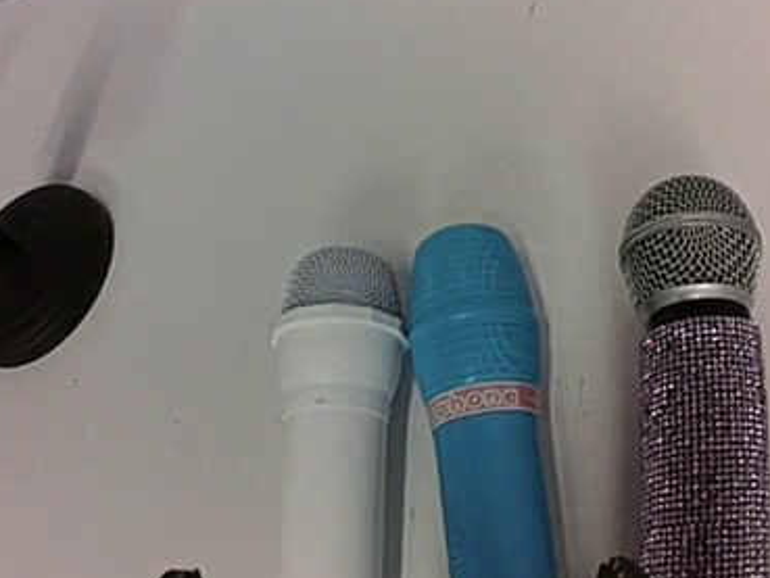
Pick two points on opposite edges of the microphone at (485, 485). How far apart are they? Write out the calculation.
Physical size: about 3.2 cm
Edge pixels: (441, 489), (542, 480)
Size in pixels = sqrt((542 - 441)^2 + (489 - 480)^2) = 101 px
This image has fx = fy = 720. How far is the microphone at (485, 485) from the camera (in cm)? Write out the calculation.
Depth = focal length * physical size / size in pixels = 720 * 3.2 / 101 = 22.8 cm
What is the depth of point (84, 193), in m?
0.370
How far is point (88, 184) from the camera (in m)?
0.392
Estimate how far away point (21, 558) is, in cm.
27.2
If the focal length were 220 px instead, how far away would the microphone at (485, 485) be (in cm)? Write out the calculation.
Depth = focal length * physical size / size in pixels = 220 * 3.2 / 101 = 7.0 cm
